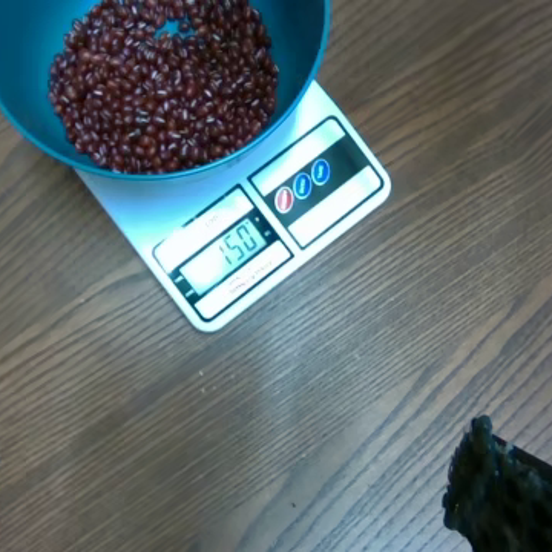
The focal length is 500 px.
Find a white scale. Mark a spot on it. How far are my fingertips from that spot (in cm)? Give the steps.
Where the fingertips would meet: pixel (219, 453), depth ≈ 9.5 cm
White scale: pixel (227, 227), depth ≈ 30.1 cm
Forward = object depth - fingertip depth = 30.1 - 9.5 = 20.6 cm
Right of the fingertips ≈ 0.3 cm
Down from the fingertips ≈ -6.4 cm
Total distance = √(forward² + right² + down²) = √(20.6² + 0.3² + (-6.4)²) = 21.6 cm
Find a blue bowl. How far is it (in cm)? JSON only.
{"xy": [19, 28], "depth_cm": 25.7}
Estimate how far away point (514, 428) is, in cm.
30.6
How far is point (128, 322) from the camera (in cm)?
31.4
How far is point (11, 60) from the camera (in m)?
0.250
